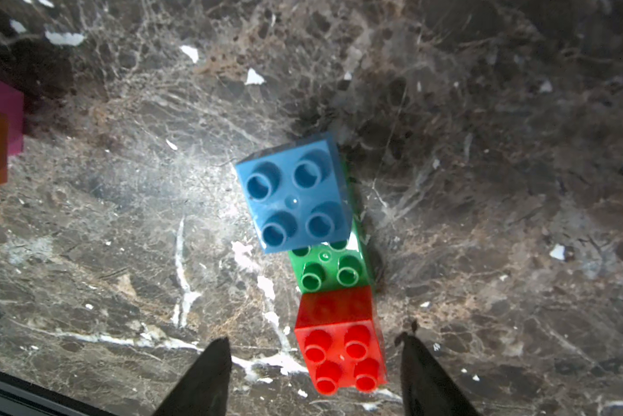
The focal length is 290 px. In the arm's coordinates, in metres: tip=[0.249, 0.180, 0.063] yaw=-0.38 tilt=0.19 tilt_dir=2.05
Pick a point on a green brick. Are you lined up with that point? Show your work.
Green brick: at (330, 270)
Spot straight below the gripper: (322, 285)
Offset right in the image ≈ 0.003 m
Offset up in the image ≈ 0.006 m
Image right, in the arm's axes = (cos(yaw), sin(yaw)) = (cos(-0.38), sin(-0.38)) = (0.929, -0.371)
Image up, in the arm's axes = (-sin(yaw), cos(yaw)) = (0.371, 0.929)
Move = offset right × image right + offset up × image up = 0.003 × (0.929, -0.371) + 0.006 × (0.371, 0.929) = (0.005, 0.004) m
New position = tip + move = (0.249, 0.180) + (0.005, 0.004) = (0.254, 0.184) m
Distance to move = √(0.005² + 0.004²) = 0.006 m
Lined up (within 0.02 m)? 0.006 < 0.02, so yes
